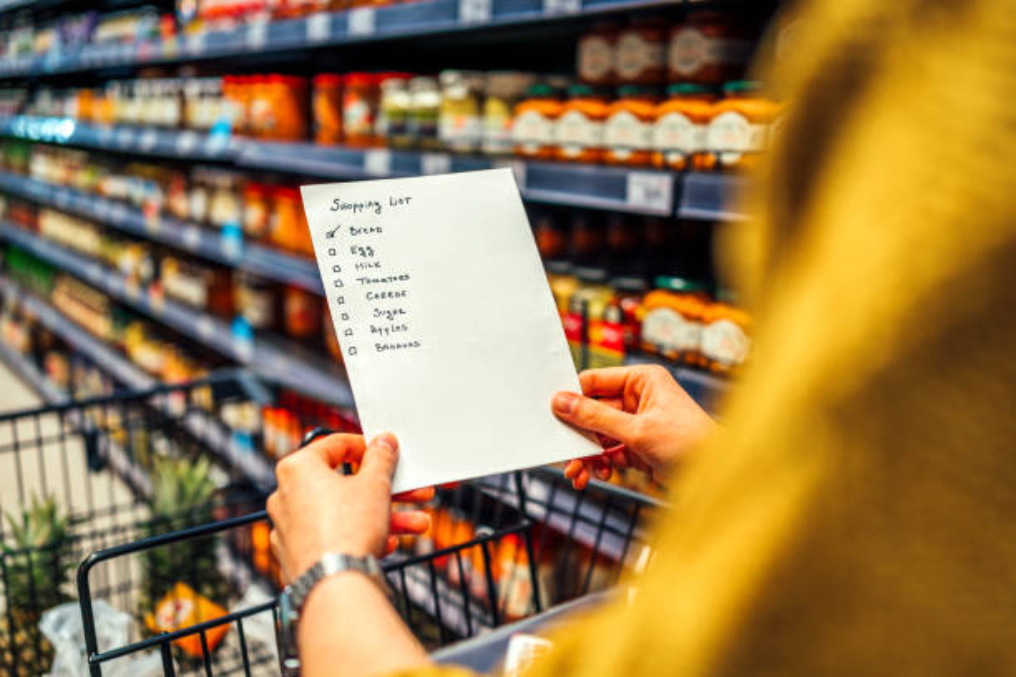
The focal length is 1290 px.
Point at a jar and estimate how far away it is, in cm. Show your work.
Location: (737, 126)
Endpoints: (722, 166), (754, 82)
Apparent size = √((754 - 722)² + (166 - 82)²) = 90 px
Actual size ≈ 11.2 cm
Depth = focal length · actual size / apparent size = 1290 · 11.2 / 90 = 160.5 cm
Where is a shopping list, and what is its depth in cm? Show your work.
Location: (444, 322)
Endpoints: (381, 183), (513, 468)
Apparent size = √((513 - 381)² + (468 - 183)²) = 314 px
Actual size ≈ 23.3 cm
Depth = focal length · actual size / apparent size = 1290 · 23.3 / 314 = 95.7 cm
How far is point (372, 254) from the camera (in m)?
0.95
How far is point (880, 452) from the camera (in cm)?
60.3
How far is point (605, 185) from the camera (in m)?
1.73
